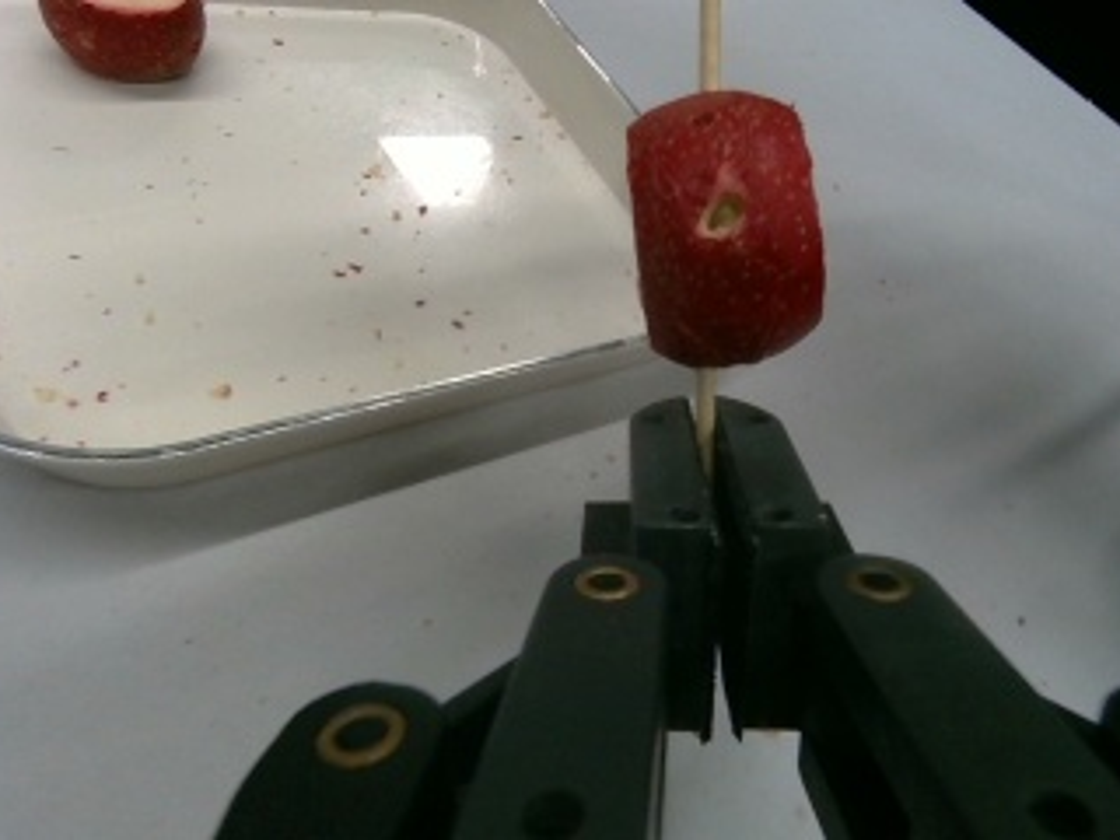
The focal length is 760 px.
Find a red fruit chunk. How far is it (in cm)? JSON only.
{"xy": [729, 250], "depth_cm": 7.9}
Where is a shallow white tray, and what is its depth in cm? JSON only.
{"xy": [250, 260], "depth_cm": 14.5}
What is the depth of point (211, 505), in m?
0.12
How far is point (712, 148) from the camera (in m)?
0.08
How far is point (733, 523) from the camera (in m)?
0.08
